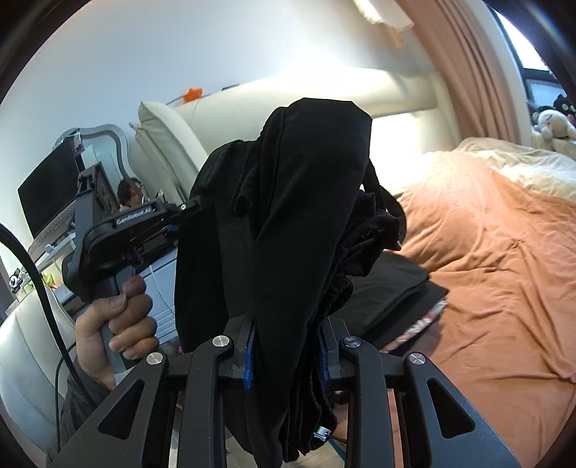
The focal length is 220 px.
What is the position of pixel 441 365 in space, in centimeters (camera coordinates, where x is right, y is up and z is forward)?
(19.8, -15.3, 21.1)

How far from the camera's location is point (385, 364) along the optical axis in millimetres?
68

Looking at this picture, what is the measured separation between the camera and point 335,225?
0.085m

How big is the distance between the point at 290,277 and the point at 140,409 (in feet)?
0.232

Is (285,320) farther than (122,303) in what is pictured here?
No

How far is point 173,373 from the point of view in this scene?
2.52 inches

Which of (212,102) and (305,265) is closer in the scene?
(305,265)

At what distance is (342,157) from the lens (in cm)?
8.6

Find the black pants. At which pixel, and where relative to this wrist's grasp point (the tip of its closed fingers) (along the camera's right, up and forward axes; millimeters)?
(306, 216), offset (7, 47, -42)

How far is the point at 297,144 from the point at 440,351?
30.2 centimetres

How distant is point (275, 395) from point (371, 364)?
0.042 meters

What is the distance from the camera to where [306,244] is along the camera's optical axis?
0.281 feet

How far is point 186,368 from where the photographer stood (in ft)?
0.219

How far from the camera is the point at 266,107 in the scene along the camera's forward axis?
63.5cm

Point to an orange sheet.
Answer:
(497, 252)

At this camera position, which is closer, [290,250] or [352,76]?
[290,250]

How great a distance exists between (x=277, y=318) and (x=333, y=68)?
3.279 feet

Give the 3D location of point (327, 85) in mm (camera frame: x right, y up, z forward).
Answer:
(160, 603, 711)

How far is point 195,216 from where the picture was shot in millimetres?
179
